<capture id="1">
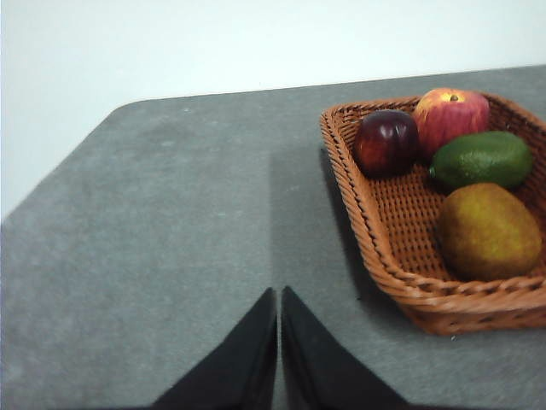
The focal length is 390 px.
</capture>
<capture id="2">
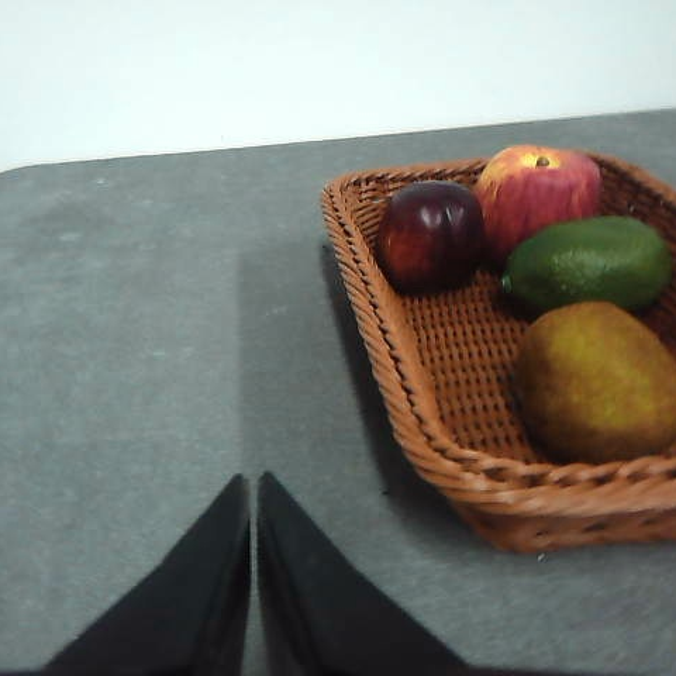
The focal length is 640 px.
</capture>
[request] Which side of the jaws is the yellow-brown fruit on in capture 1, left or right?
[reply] right
